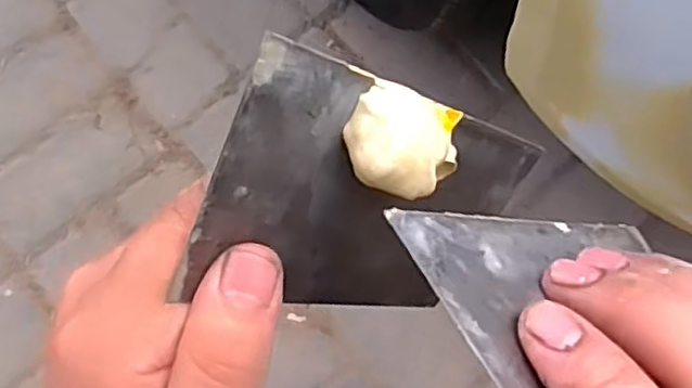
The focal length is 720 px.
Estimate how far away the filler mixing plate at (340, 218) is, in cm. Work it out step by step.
Opposite edges: (251, 71), (528, 174)
True span ≈ 8.9 cm
Apparent span = √((528 - 251)² + (174 - 71)²) = 296 px
Distance = focal length × true span / apparent span = 720 × 8.9 / 296 = 21.6 cm
